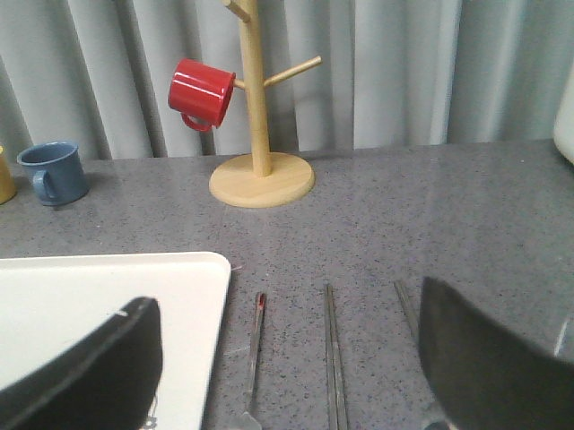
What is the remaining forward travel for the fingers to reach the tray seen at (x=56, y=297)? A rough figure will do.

The tray seen at (x=56, y=297) is 28 cm ahead.

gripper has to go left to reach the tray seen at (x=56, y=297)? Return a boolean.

true

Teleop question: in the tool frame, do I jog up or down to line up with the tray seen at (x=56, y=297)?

It's down.

